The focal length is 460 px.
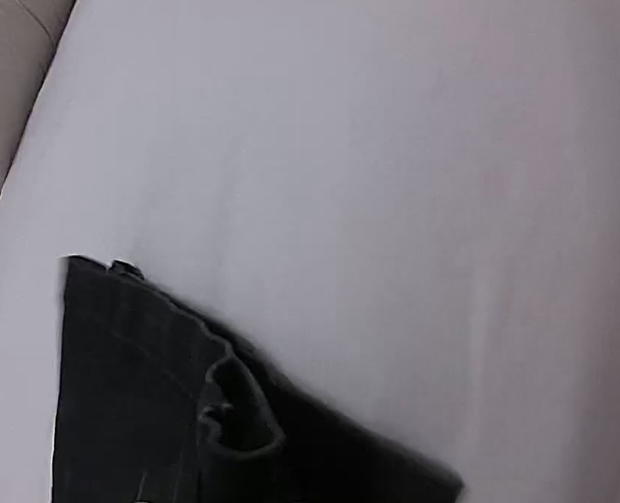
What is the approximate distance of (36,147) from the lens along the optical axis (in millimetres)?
573

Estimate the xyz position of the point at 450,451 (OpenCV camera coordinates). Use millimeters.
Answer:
(29, 37, 80)

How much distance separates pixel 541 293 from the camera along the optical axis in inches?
2.99

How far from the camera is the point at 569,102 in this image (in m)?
0.08

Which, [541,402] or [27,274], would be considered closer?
[541,402]

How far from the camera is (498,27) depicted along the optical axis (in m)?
0.09

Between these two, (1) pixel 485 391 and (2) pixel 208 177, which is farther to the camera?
(2) pixel 208 177

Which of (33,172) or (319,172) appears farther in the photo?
(33,172)

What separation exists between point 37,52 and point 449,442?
0.95 metres

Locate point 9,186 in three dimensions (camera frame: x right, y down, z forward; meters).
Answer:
(-0.570, -0.143, 0.750)

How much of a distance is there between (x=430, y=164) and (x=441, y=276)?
1.01 inches

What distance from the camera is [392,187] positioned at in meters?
0.11

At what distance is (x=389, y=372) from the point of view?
0.10 meters

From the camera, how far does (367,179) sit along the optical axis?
113mm

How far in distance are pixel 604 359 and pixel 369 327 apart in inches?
2.09

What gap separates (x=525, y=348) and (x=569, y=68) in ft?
0.18

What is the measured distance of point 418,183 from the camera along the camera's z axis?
0.333 feet

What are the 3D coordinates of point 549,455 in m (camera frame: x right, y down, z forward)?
(0.043, 0.033, 0.067)

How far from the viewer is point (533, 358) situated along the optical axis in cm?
7.4

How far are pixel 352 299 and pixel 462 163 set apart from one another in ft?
0.13

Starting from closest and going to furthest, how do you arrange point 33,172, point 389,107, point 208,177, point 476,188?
point 476,188
point 389,107
point 208,177
point 33,172

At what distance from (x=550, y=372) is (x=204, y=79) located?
7.10 inches

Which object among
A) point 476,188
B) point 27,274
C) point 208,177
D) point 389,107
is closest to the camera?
point 476,188
